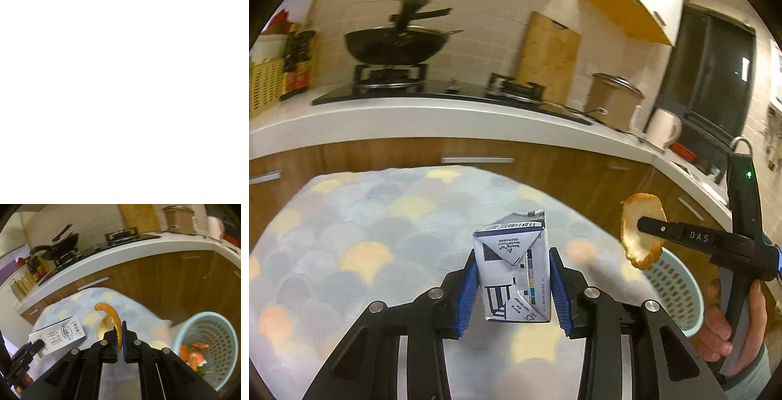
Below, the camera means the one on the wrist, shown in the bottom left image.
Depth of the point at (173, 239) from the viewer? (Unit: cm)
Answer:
Approximately 29 cm.
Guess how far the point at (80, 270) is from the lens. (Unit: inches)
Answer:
Approximately 12 in.
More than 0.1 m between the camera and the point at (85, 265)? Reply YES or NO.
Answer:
YES.
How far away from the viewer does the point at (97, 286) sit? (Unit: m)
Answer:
Approximately 0.39 m.
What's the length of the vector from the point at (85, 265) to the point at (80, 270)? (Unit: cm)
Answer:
Approximately 3 cm.
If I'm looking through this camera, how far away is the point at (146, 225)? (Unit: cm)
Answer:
Approximately 59 cm.
